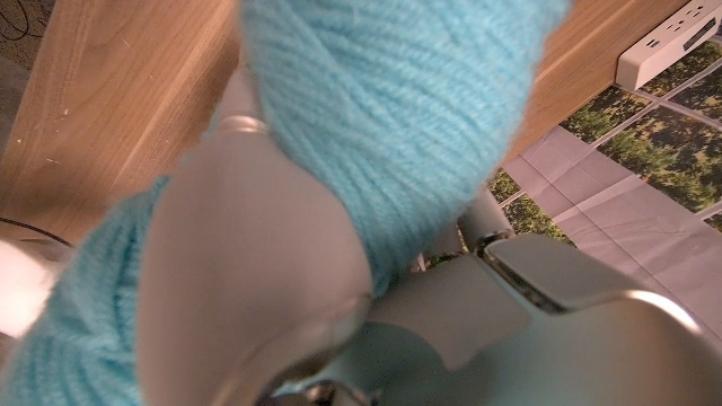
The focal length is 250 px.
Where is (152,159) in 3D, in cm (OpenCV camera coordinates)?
(-32.1, -7.2, 39.7)

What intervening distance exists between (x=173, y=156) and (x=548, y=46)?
0.67 meters

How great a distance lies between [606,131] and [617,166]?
8.5cm

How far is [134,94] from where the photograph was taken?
33.1 cm

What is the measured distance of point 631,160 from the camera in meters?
0.49

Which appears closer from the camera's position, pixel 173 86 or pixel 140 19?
pixel 140 19

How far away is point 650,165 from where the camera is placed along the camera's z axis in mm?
468

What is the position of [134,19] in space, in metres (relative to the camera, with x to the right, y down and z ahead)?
(-0.250, -0.198, 0.284)

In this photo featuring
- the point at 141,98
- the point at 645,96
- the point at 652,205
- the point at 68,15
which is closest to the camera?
the point at 68,15

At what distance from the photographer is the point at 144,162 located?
39.7cm

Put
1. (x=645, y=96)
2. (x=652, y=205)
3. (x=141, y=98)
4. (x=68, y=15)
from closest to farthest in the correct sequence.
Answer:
(x=68, y=15) < (x=141, y=98) < (x=652, y=205) < (x=645, y=96)

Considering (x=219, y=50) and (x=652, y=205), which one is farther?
(x=652, y=205)

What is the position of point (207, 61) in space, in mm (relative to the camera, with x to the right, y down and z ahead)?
(-195, -178, 329)

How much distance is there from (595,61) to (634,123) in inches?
5.59

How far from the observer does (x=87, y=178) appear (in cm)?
38.9

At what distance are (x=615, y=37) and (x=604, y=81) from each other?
0.308 ft

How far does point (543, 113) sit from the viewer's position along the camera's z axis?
55.7 centimetres

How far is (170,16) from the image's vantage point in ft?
0.95

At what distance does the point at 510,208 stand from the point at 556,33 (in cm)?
32.2

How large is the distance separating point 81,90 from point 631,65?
90.9 cm

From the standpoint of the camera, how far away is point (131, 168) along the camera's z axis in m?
0.40

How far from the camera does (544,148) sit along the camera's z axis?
0.60 metres

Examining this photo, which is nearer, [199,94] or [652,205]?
[199,94]
